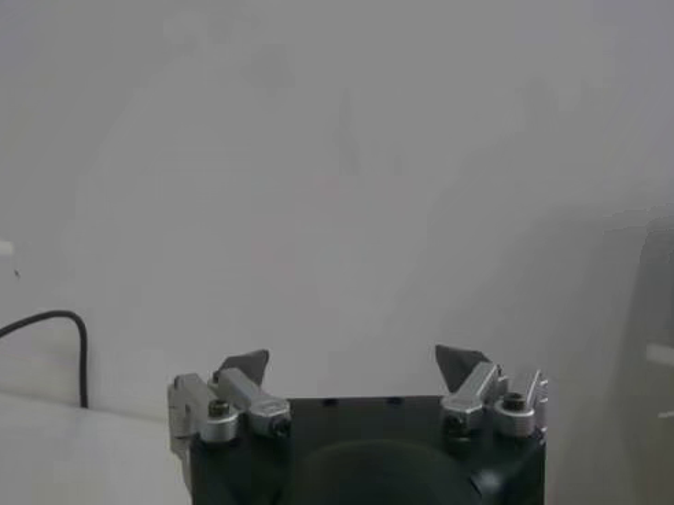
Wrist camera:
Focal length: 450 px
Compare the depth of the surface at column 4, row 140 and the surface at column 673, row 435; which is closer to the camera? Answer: The surface at column 4, row 140.
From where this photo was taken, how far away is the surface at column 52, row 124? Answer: 48.5 centimeters.
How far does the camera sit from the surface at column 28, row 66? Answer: 48.3 centimeters.
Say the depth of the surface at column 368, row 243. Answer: 52.9 centimeters.
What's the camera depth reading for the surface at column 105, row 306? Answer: 49.0 centimeters.
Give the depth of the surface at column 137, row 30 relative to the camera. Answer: 49.5 centimeters.
